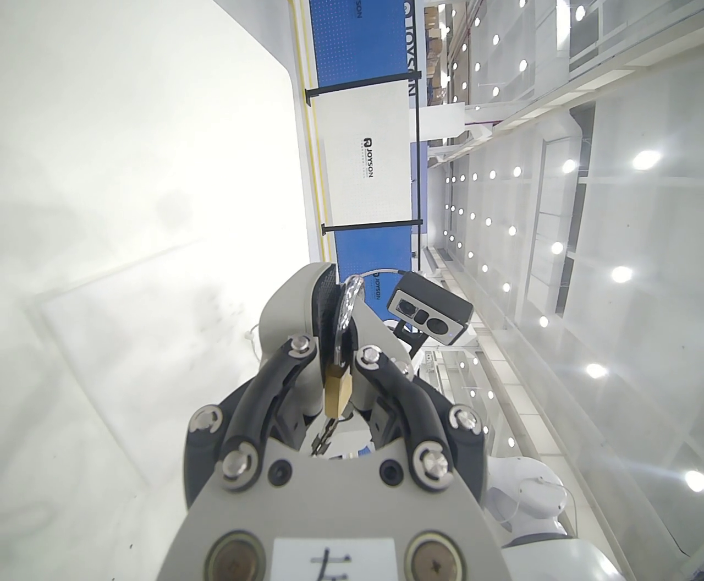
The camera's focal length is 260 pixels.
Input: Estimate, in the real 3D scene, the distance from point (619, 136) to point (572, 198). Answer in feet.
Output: 5.4 feet
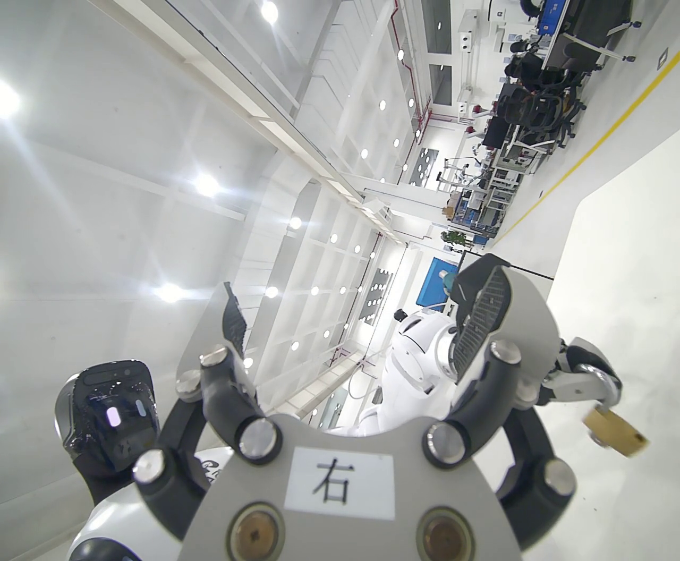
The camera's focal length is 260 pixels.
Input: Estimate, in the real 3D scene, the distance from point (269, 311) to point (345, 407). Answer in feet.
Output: 12.6 feet
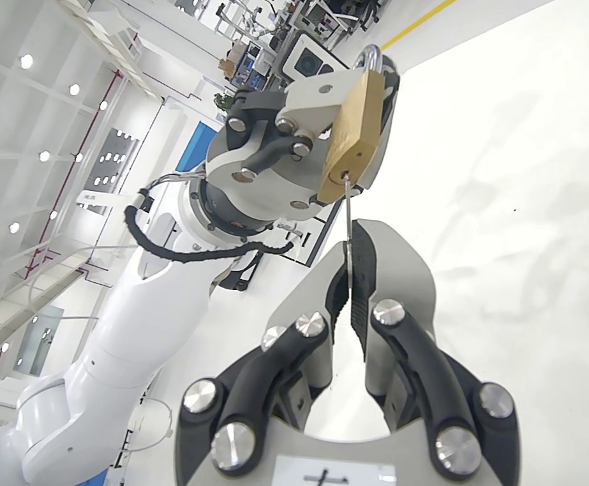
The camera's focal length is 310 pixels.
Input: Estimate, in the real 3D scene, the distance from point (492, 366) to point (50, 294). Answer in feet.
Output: 21.0 feet
